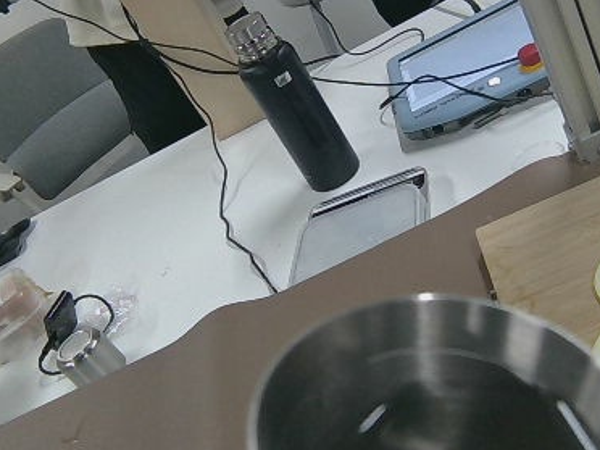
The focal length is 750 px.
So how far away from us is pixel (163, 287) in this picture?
0.954 meters
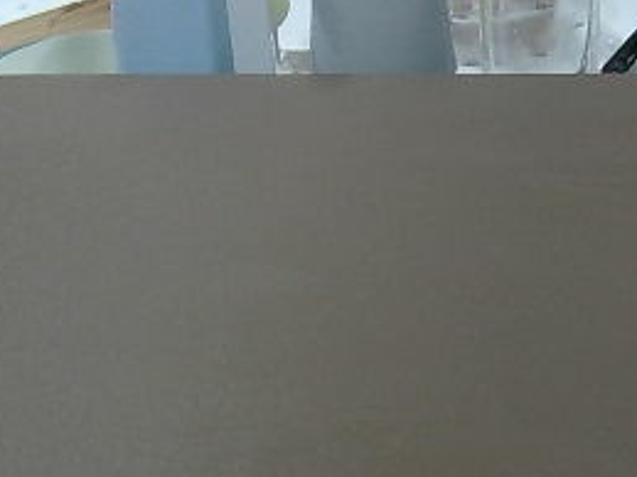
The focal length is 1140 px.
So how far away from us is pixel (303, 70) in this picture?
0.649 meters
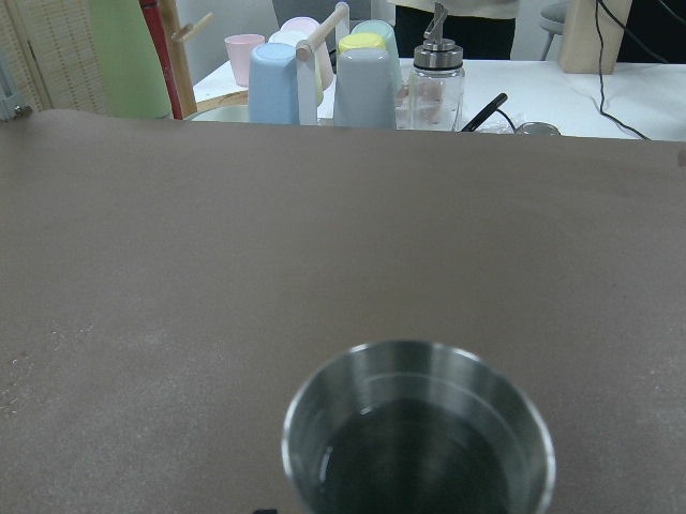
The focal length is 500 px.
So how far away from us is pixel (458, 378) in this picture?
0.104 meters
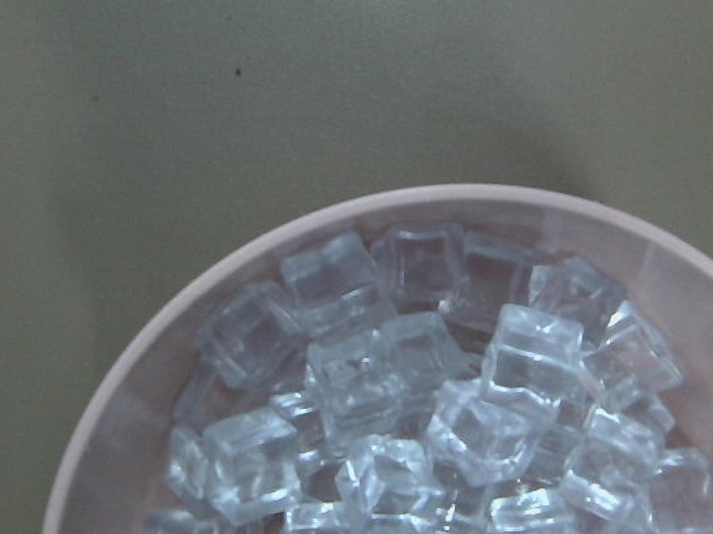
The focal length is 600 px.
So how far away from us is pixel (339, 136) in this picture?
0.230 meters
